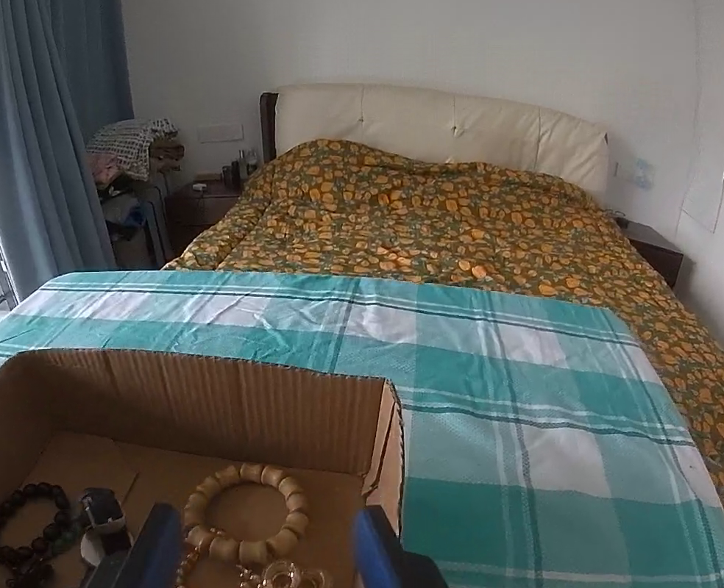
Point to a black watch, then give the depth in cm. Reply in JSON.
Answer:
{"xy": [104, 517], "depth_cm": 18.8}

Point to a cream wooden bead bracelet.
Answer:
[252,511]

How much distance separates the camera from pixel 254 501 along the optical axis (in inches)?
10.85

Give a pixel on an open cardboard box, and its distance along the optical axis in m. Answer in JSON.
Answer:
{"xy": [199, 392], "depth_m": 0.281}

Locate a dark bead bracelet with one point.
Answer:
(26,525)

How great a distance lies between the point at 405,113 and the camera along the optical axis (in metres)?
2.012

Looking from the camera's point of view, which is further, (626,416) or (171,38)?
(171,38)

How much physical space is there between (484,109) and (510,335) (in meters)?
1.806

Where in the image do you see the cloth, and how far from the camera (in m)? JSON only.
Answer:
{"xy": [530, 473], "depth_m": 0.320}

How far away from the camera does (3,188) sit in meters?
1.263

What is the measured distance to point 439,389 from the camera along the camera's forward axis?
407mm

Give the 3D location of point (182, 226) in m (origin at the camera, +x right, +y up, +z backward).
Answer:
(-0.937, 0.391, -2.293)

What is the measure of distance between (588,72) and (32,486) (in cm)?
260.2

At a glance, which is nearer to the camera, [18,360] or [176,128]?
[18,360]

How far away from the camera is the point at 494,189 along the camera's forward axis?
1.914 metres

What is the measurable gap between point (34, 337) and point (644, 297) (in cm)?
161.2

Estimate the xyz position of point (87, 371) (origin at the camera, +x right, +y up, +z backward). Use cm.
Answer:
(-19.5, -5.0, -27.8)

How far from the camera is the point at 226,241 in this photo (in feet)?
4.901

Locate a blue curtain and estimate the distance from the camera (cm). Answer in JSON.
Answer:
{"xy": [46, 69], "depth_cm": 130.4}

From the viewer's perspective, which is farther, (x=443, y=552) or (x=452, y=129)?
(x=452, y=129)

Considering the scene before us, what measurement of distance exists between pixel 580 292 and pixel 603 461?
1.095 m

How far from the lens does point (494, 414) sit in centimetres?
38.0

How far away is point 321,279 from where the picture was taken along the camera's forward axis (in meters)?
0.596
